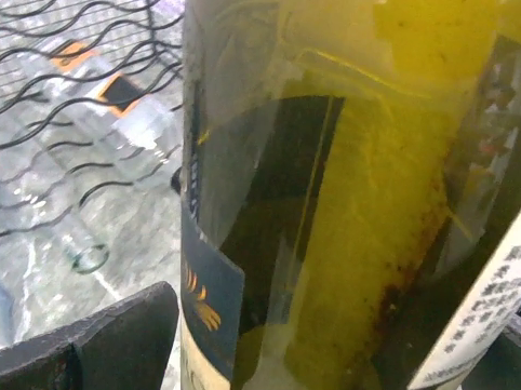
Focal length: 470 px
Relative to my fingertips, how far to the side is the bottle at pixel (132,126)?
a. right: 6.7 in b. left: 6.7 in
b
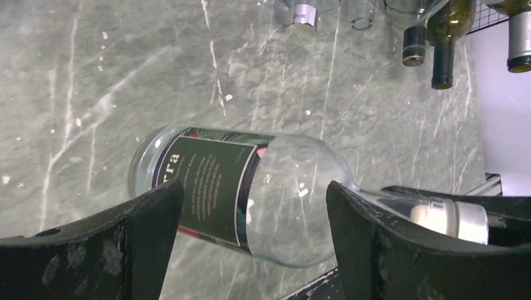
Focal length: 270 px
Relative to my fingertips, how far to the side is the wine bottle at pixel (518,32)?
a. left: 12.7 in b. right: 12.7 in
b
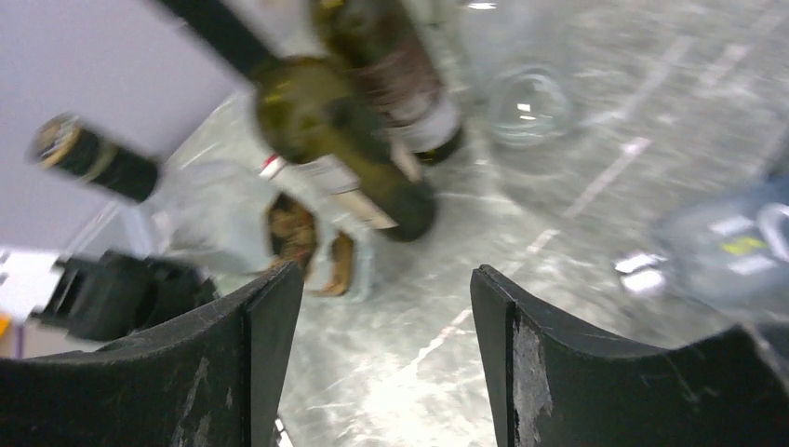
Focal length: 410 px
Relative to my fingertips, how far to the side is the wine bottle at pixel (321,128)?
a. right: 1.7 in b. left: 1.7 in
b
